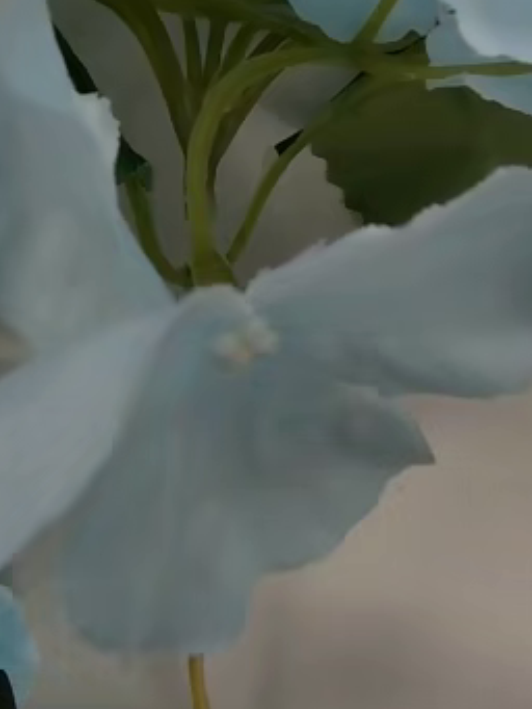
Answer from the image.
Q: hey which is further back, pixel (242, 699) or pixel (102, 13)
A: pixel (242, 699)
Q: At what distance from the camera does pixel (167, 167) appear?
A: 15cm
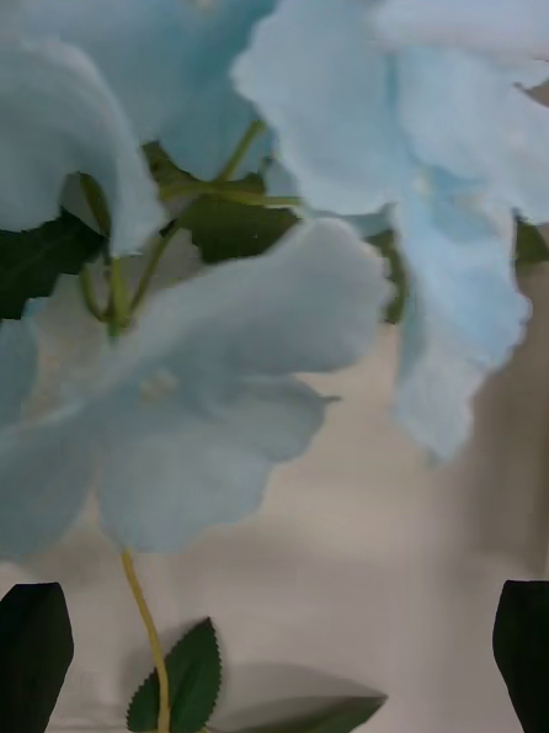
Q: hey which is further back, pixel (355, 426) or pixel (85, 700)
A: pixel (85, 700)
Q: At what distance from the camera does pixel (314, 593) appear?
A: 19cm
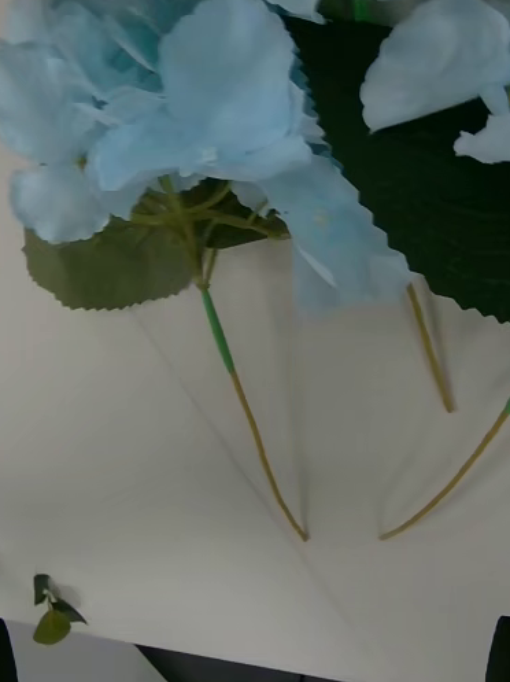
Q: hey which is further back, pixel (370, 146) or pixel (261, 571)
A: pixel (261, 571)
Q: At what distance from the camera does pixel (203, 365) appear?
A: 30cm
